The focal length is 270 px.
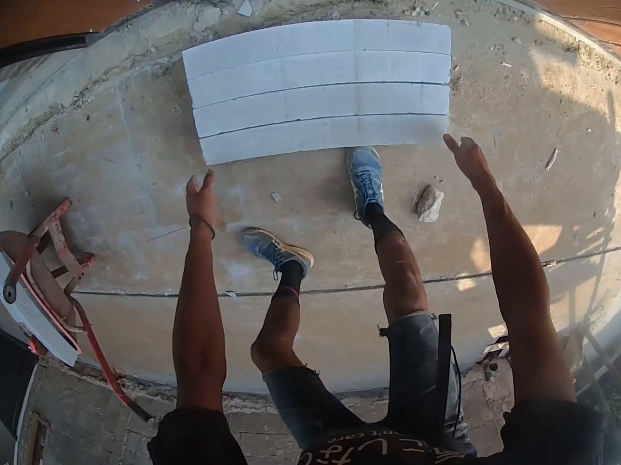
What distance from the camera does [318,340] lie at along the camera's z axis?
1462 mm

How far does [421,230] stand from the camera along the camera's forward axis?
984 millimetres

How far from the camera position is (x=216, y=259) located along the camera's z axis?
1.07 meters

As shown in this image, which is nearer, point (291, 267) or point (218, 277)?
point (291, 267)

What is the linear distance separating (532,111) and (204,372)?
3.792 feet

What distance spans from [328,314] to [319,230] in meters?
0.52

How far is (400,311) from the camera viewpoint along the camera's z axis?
1.557ft

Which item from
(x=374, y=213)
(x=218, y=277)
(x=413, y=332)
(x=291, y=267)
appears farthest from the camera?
(x=218, y=277)

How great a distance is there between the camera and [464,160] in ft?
1.45

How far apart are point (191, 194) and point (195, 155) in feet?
1.40

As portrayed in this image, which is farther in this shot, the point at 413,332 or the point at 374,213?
the point at 374,213

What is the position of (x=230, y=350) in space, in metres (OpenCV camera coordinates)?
(-0.653, 0.926, 1.955)

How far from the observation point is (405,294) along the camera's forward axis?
18.86 inches

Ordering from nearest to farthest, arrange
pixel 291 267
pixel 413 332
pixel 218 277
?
pixel 413 332 < pixel 291 267 < pixel 218 277

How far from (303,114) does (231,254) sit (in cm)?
68.7

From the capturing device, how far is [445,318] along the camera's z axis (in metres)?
0.42

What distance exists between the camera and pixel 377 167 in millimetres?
797

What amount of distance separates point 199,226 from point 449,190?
0.83 m

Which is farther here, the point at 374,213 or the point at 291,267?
the point at 291,267

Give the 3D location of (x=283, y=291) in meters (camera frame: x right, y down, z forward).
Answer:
(-0.085, 0.184, 0.840)

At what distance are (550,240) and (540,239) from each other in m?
0.08

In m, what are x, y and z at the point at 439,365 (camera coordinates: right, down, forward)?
(0.219, 0.232, 0.395)

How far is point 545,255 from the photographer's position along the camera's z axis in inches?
39.69
